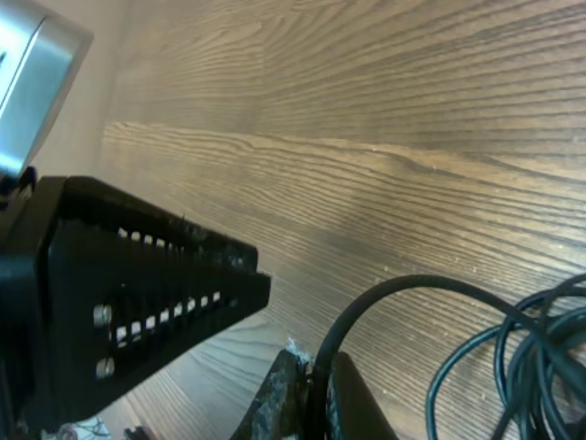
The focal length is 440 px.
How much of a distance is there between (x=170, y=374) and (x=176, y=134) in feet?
0.986

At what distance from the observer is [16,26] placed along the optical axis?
110 millimetres

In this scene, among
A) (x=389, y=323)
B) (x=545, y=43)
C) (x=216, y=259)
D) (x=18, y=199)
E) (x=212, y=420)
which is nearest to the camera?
(x=18, y=199)

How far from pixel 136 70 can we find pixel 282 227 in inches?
20.10

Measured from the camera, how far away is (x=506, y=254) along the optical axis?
23.5 cm

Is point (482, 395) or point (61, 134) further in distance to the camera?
point (61, 134)

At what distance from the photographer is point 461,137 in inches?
10.43

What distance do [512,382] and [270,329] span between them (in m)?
0.217

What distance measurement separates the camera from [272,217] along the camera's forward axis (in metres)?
0.402

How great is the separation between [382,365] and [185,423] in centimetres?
27.4

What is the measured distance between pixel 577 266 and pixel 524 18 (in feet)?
0.482

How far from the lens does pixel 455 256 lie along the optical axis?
10.17 inches

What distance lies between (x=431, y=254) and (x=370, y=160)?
3.46 inches

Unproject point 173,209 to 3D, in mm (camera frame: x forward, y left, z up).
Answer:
(563, 150, 13)

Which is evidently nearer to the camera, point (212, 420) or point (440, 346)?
point (440, 346)

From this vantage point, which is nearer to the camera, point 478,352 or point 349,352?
point 478,352

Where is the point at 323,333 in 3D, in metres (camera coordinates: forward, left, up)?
(0.334, -0.024, -0.087)

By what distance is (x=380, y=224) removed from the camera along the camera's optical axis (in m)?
0.306

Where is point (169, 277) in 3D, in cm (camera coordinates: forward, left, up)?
(15.0, 4.1, -1.9)

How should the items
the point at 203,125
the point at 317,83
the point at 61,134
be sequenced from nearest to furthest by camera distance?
the point at 317,83 → the point at 203,125 → the point at 61,134

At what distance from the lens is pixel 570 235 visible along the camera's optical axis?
8.28 inches

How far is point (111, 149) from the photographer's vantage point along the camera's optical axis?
787mm

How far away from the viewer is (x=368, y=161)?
323 millimetres
